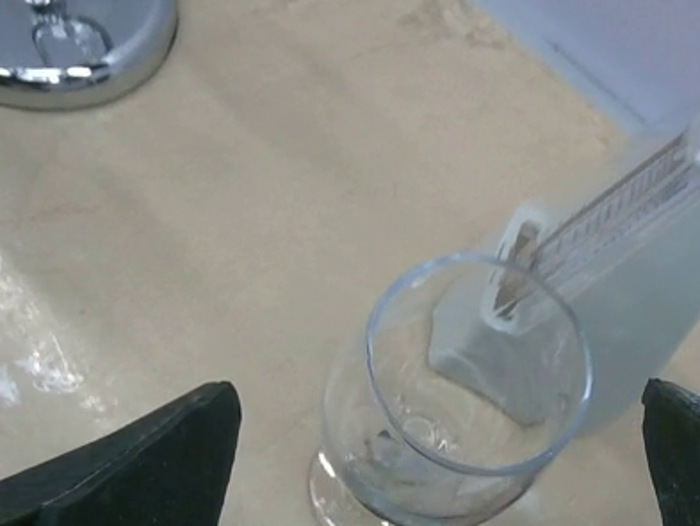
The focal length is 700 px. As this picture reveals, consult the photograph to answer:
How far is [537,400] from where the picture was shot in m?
0.356

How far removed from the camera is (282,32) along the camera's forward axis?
1.581 ft

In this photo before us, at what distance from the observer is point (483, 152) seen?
0.458m

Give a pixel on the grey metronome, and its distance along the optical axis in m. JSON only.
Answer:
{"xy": [645, 241], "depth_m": 0.247}

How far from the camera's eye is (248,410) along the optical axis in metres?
0.366

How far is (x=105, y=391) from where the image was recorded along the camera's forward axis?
364mm

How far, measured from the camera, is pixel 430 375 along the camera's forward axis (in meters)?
0.383

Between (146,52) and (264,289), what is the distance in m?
0.164

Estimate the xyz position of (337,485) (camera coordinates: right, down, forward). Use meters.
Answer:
(-0.006, 0.113, 0.352)

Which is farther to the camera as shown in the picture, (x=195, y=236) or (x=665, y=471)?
(x=195, y=236)

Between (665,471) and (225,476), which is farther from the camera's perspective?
(225,476)

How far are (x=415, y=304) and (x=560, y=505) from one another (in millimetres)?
136

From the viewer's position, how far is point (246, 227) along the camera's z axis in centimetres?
41.4

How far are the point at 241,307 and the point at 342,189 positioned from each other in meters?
0.096

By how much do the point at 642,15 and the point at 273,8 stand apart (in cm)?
24.9

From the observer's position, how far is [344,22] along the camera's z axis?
1.618 ft

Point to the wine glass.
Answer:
[458, 384]

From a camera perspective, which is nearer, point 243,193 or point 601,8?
point 243,193

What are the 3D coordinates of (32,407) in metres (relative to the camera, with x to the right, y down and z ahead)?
(-0.153, 0.071, 0.357)
